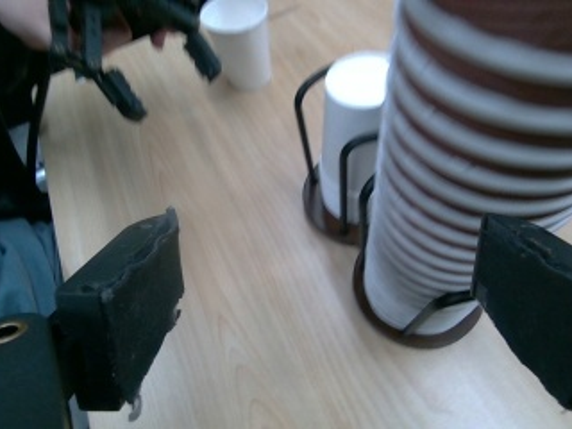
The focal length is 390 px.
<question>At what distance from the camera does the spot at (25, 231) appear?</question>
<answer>about 41.9 cm</answer>
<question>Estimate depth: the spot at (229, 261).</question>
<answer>about 37.1 cm</answer>
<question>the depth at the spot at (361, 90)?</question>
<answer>about 26.3 cm</answer>
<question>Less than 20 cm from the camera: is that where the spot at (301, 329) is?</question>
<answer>no</answer>
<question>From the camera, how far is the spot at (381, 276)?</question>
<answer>about 25.4 cm</answer>
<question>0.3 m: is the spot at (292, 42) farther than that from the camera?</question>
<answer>yes</answer>
